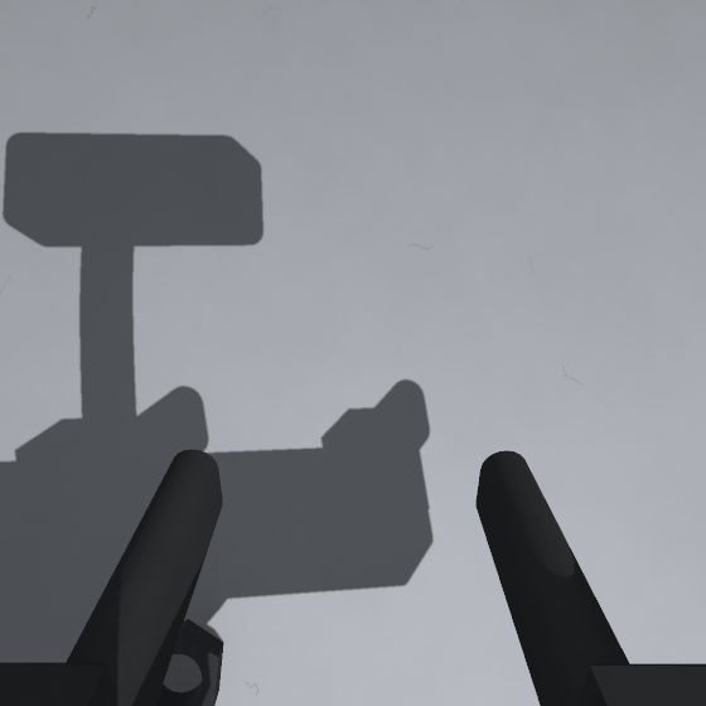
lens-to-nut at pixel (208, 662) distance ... 6.3 in
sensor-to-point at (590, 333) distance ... 8.5 in
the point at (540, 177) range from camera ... 8.9 in
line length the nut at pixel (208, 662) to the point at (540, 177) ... 9.1 in
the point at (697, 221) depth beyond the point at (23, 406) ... 2.0 in
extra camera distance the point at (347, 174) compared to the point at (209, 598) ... 1.5 in
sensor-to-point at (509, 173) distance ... 8.9 in
